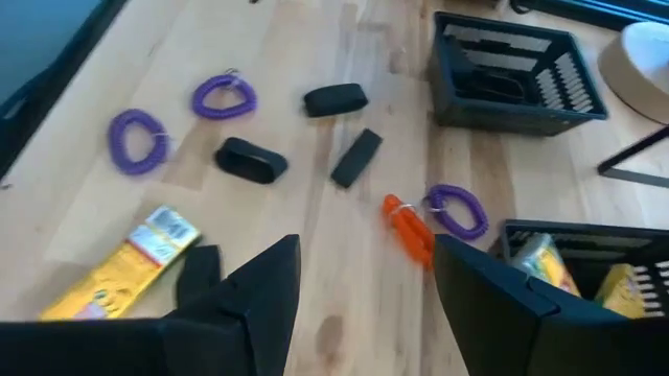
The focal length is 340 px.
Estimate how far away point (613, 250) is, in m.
0.27
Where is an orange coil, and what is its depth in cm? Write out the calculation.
Location: (407, 230)
Edge pixels: (398, 239), (424, 222)
Span in pixels = √((424 − 398)² + (239 − 222)²) = 31 px
Physical span ≈ 2.5 cm
Depth = focal length × physical span ÷ span in pixels = 340 × 2.5 ÷ 31 = 27.4 cm
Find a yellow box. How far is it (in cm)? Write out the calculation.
Location: (119, 265)
Edge pixels: (106, 259), (139, 296)
Span in pixels = √((139 − 106)² + (296 − 259)²) = 50 px
Physical span ≈ 3.3 cm
Depth = focal length × physical span ÷ span in pixels = 340 × 3.3 ÷ 50 = 22.4 cm
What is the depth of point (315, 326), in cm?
23.4
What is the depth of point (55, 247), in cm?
22.8
